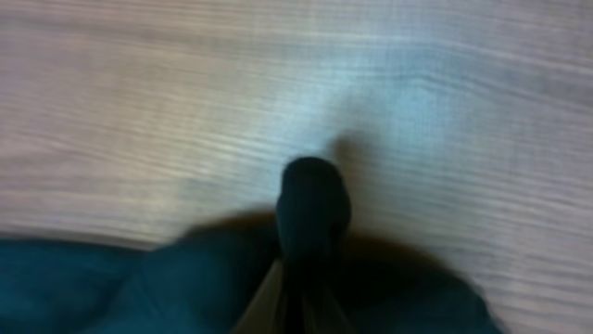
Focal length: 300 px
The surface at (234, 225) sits 18.3 cm from the camera.
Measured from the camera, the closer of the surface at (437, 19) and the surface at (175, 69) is the surface at (437, 19).
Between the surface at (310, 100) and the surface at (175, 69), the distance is 8.7 cm.
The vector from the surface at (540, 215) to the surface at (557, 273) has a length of 3.0 cm.
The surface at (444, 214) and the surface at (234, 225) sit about 11.9 cm from each other.
